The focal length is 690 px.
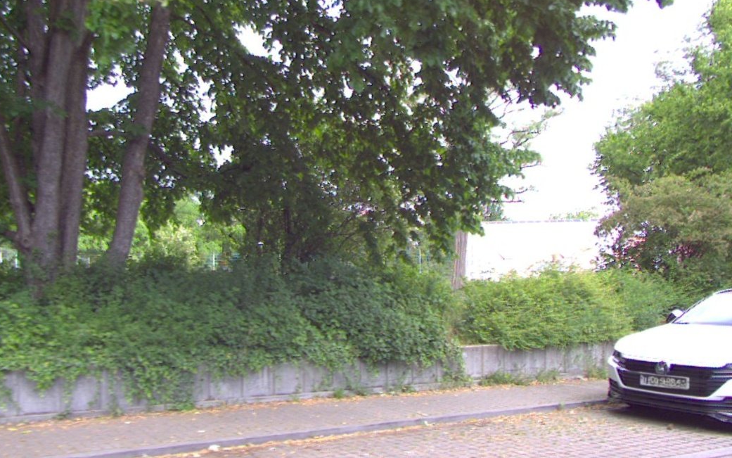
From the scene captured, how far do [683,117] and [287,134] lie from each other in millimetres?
15506

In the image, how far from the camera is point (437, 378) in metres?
9.12

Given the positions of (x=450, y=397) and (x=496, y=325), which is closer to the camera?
(x=450, y=397)

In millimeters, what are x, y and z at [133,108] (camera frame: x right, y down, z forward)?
(-3207, -1615, 9334)

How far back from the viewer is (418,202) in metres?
10.9

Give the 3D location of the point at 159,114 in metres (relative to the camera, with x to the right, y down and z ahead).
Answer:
(-3.65, -1.96, 11.96)

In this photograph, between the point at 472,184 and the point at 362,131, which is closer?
the point at 472,184

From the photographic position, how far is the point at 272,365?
7777 mm

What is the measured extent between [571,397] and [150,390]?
16.2 ft

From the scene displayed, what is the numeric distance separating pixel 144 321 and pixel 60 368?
145cm

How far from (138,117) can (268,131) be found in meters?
2.29

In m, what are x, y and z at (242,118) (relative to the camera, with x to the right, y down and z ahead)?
(-1.91, -1.63, 10.61)

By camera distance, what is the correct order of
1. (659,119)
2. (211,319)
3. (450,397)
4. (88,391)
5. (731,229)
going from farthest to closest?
1. (659,119)
2. (731,229)
3. (450,397)
4. (211,319)
5. (88,391)

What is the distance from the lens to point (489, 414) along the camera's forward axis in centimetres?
763

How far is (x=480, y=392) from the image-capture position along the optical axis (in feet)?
27.8

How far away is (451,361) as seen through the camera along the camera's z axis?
9436mm

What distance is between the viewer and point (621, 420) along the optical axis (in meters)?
7.54

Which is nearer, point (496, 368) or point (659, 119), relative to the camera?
point (496, 368)

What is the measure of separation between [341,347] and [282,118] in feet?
13.8

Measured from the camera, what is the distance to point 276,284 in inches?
358

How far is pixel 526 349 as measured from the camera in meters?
10.3

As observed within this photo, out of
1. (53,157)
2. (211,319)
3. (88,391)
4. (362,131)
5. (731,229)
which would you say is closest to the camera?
(88,391)

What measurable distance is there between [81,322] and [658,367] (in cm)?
598
